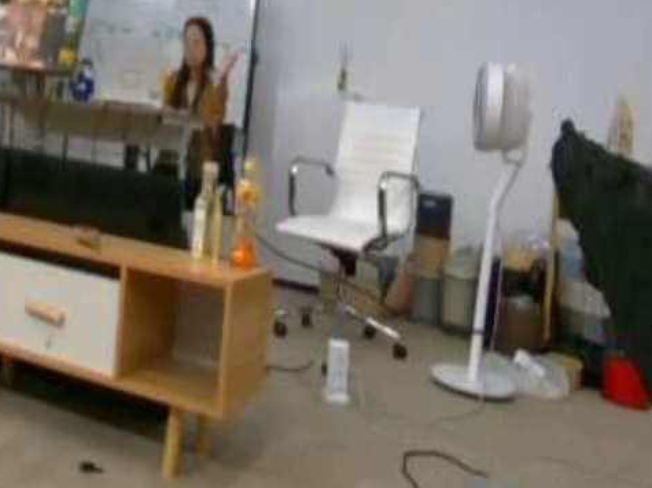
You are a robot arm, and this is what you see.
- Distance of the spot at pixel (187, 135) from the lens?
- 3.20 m
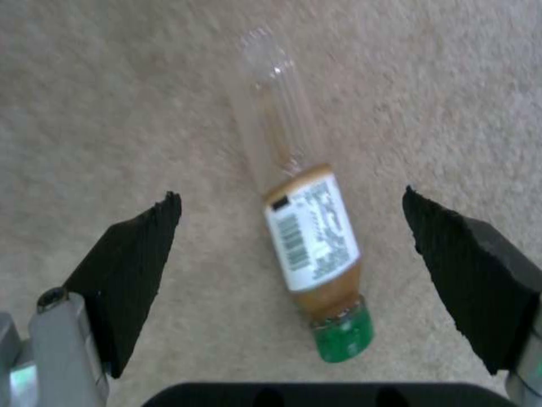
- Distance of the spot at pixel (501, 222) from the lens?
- 0.20 m
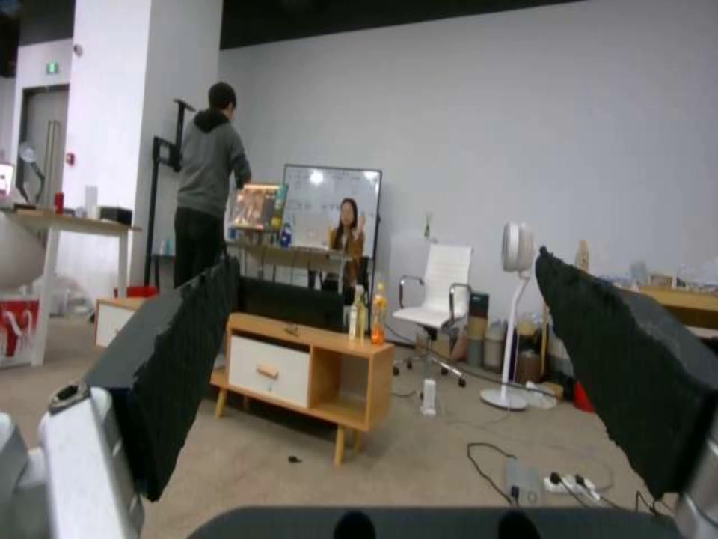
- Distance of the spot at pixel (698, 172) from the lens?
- 3.51 m
